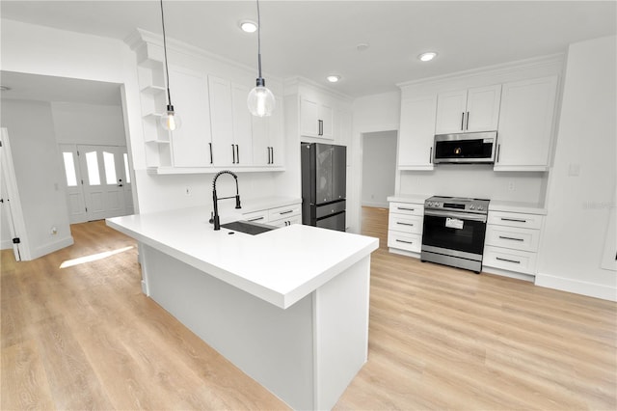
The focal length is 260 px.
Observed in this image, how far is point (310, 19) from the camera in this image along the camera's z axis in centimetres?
225

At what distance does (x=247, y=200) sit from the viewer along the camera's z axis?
3.90 metres

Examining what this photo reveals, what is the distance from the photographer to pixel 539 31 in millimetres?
2434

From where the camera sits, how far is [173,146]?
9.14 feet

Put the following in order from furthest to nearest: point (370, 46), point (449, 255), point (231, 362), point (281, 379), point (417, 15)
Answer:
point (449, 255) > point (370, 46) > point (417, 15) > point (231, 362) > point (281, 379)

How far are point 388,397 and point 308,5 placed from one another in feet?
9.19

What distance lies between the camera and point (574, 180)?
2.75m

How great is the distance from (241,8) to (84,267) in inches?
151

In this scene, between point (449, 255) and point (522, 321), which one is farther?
point (449, 255)

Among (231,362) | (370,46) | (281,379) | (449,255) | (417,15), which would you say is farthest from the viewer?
(449,255)

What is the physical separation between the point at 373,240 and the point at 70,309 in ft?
9.80

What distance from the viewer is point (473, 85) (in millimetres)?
3451

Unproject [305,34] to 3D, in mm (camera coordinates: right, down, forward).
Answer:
(-32, -1629, 2496)

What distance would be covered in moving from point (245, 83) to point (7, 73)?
215 cm

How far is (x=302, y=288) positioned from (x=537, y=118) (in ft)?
12.1

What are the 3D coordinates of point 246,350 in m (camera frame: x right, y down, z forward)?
(-0.41, 0.95, 1.71)

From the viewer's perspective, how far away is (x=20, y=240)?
3781 millimetres

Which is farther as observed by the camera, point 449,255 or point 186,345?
point 449,255

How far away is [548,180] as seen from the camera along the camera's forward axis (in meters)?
3.02

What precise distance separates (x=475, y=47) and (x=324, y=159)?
2.17m

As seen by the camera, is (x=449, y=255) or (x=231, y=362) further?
(x=449, y=255)

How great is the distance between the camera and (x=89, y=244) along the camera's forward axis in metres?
4.69

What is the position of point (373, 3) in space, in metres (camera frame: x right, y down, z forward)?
(0.51, -1.57, 2.04)
